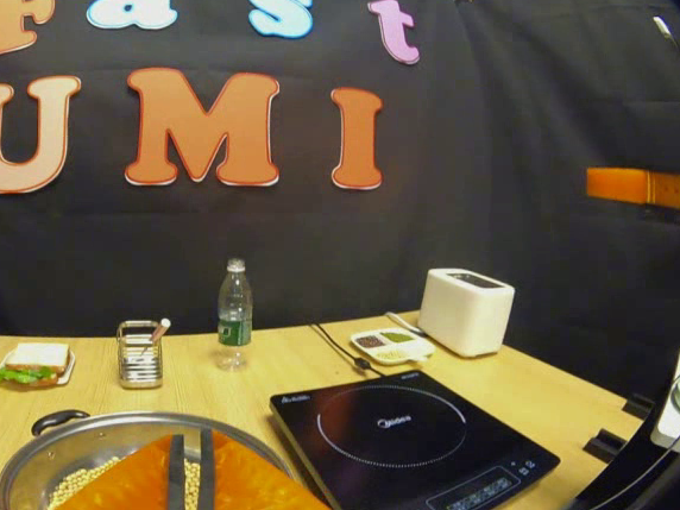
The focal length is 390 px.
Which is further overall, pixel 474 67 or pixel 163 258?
pixel 474 67

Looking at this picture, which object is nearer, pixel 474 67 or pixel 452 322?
pixel 452 322

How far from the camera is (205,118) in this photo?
79.1cm

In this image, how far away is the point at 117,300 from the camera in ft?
2.56

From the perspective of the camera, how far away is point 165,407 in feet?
1.63

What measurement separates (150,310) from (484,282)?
0.80 metres

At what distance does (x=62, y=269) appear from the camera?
703mm

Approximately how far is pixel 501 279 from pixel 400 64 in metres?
0.85

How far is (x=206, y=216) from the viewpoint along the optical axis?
84.6 centimetres

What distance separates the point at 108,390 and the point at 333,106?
0.92m

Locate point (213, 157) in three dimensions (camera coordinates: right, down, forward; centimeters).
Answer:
(-28.4, -26.1, 82.4)

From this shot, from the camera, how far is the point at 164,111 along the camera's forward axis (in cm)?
73.9

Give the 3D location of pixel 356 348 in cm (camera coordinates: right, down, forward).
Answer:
(4.5, 22.9, 81.8)

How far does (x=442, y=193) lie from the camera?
1.19m

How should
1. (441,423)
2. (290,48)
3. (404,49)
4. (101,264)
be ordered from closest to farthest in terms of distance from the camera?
(441,423) → (101,264) → (290,48) → (404,49)

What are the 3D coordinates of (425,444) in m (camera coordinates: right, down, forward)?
(0.129, 0.255, 0.414)

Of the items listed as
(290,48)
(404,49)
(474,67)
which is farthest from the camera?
(474,67)

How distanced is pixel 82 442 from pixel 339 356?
54.6cm

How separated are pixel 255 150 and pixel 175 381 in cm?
61.9

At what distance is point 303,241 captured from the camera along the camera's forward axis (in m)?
0.98

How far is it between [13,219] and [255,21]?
2.783 ft

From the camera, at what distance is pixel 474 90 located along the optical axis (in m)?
1.22

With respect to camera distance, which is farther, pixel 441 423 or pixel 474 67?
pixel 474 67
